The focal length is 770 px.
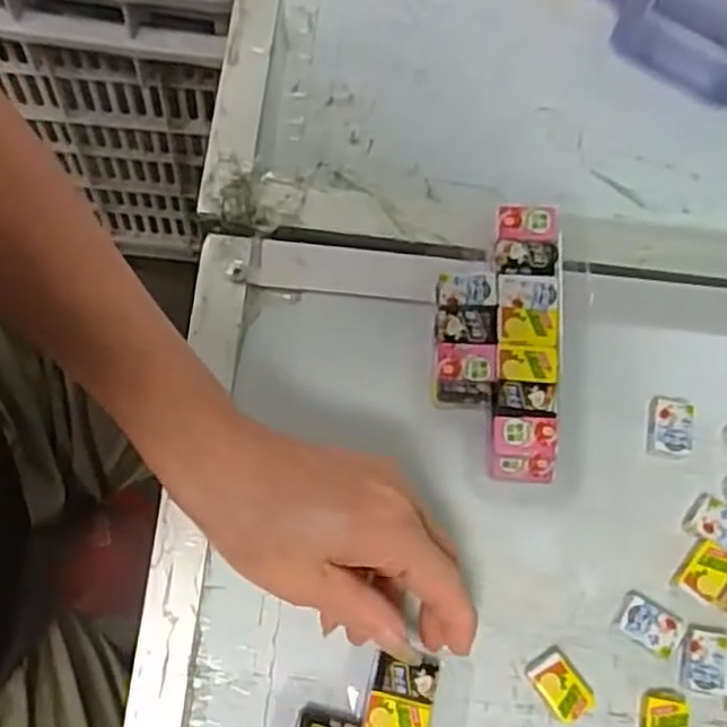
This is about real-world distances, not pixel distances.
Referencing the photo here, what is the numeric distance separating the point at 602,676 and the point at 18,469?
1.035ft

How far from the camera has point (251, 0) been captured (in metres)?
0.448

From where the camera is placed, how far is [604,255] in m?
0.413

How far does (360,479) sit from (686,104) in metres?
0.295

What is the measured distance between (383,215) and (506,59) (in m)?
0.115

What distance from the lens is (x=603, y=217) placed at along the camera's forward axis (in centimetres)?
42.1

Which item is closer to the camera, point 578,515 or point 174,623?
point 174,623

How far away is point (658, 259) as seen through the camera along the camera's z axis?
0.417 metres

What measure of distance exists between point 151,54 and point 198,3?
0.078 m

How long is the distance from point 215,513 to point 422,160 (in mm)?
231

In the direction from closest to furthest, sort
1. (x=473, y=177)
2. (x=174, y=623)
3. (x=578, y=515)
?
(x=174, y=623) → (x=578, y=515) → (x=473, y=177)

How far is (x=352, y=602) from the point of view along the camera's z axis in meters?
0.288

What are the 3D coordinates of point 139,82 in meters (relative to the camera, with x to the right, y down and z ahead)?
(-0.228, -0.280, 0.784)

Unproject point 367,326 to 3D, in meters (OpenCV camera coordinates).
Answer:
(0.000, -0.017, 0.382)

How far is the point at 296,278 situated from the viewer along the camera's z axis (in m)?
0.386

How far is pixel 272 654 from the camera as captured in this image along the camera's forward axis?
322mm

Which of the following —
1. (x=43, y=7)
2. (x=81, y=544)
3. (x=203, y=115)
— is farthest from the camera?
(x=203, y=115)

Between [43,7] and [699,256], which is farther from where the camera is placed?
[43,7]

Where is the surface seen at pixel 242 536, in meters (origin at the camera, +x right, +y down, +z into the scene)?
(-0.044, 0.063, 0.269)

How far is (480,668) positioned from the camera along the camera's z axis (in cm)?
33.2

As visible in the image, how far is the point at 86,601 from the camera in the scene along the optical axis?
53.9 cm

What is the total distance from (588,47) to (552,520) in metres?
0.258

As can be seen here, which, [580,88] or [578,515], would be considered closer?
[578,515]
